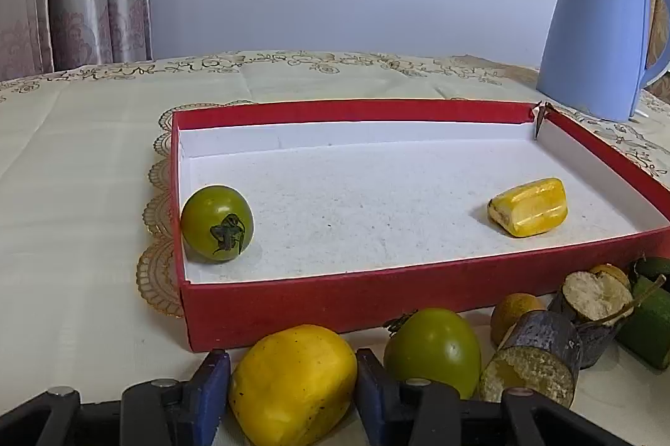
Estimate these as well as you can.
If a portrait-mode effect kept the foreground crisp and blurred the background, which of the light-blue electric kettle or the yellow fruit chunk would end up sharper?
the yellow fruit chunk
A curtain drawn across the picture starting from the right side would cover which first, the yellow fruit chunk or the rounded yellow fruit near (292, 406)?
the yellow fruit chunk
Poking the light-blue electric kettle so it drifts toward the small green tomato near (216, 233): left or right side, as the camera sees it?
right
If the light-blue electric kettle started tipping sideways toward the small green tomato near (216, 233), which side of the light-blue electric kettle, right or left as the camera sees it, would need a brace?
left
If this photo were rotated 90 degrees clockwise, would the yellow fruit chunk be above or below the rounded yellow fruit near (292, 406)?
below
Would a student be correct in claiming the camera is closer to the yellow fruit chunk than to the rounded yellow fruit near (292, 406)?
no
